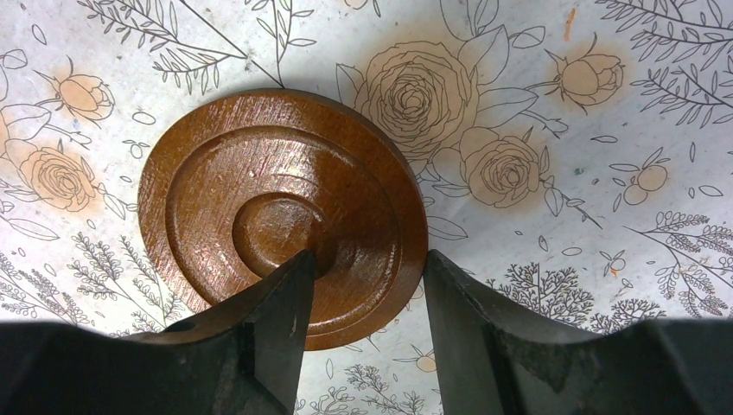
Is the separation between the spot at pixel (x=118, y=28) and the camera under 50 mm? no
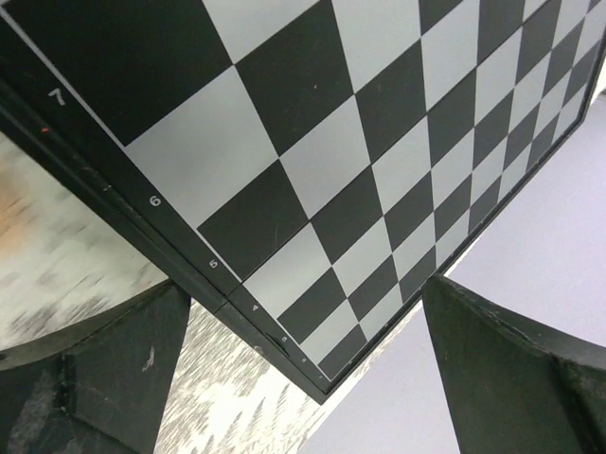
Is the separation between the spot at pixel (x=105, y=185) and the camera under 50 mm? no
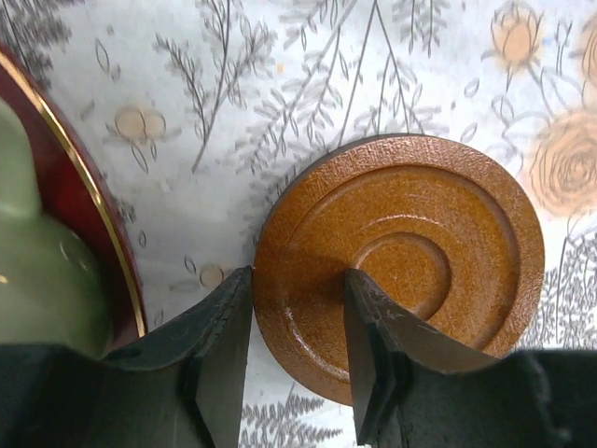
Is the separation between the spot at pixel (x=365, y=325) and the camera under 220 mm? yes
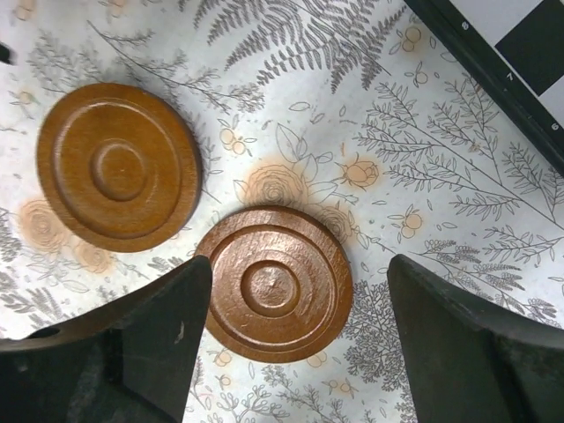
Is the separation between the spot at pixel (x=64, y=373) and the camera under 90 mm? yes
